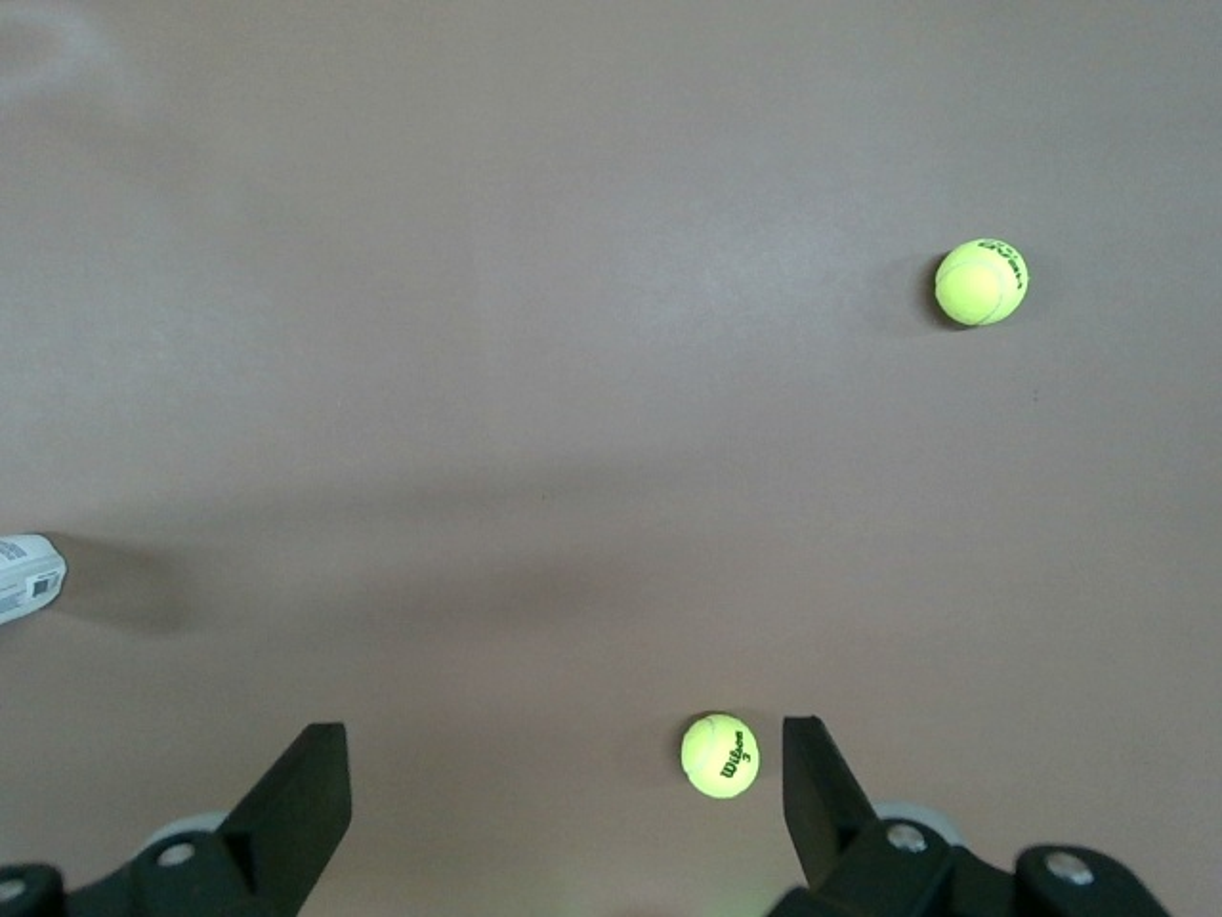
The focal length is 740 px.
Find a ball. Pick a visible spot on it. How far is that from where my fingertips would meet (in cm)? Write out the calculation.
Where the fingertips would meet: at (567, 730), depth ≈ 16.4 cm
Ball: at (718, 755), depth ≈ 63.1 cm
Ahead = object depth − fingertip depth = 63.1 − 16.4 = 46.7 cm
Right of the fingertips ≈ 9.9 cm
Down from the fingertips ≈ 19.2 cm
Total distance = √(ahead² + right² + down²) = √(46.7² + 9.9² + 19.2²) = 51.5 cm
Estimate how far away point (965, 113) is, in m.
0.600
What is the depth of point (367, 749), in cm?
70.0
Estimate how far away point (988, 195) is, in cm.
60.8
